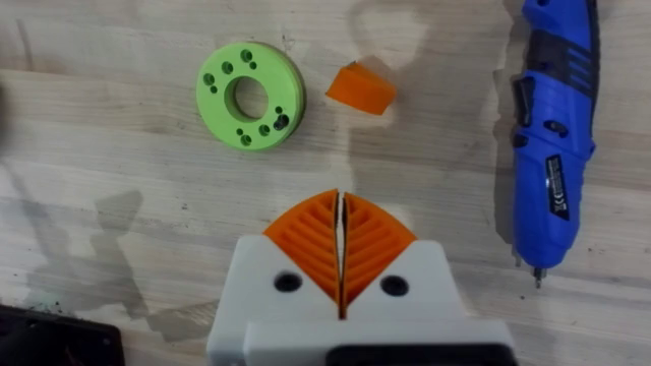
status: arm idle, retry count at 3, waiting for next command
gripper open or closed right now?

Closed, or very nearly

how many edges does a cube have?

A cube has 12 edges.

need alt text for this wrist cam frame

A robot gripper with ribbed fingers points at a few items on a light wooden surface.

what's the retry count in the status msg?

The retry count is 3.

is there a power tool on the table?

Yes, there is

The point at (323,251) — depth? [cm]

13.5 cm

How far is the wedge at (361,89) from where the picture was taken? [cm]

23.3 cm

